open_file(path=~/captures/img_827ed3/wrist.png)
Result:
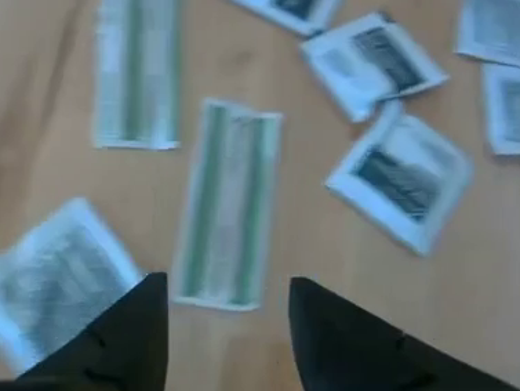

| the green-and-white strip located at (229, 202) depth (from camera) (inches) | 7.4 |
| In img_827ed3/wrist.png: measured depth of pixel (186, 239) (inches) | 7.0 |
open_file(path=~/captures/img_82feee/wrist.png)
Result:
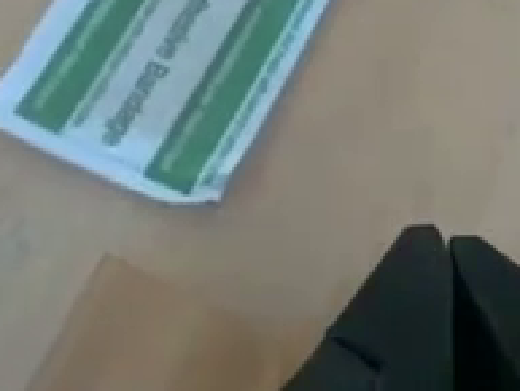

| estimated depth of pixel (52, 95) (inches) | 4.9 |
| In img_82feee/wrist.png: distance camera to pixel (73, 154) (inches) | 4.8 |
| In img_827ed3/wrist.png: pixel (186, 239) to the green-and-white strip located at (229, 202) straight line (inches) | 1.0 |
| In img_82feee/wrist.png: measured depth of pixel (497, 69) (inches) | 5.0 |
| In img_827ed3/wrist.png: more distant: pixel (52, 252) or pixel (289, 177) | pixel (289, 177) |
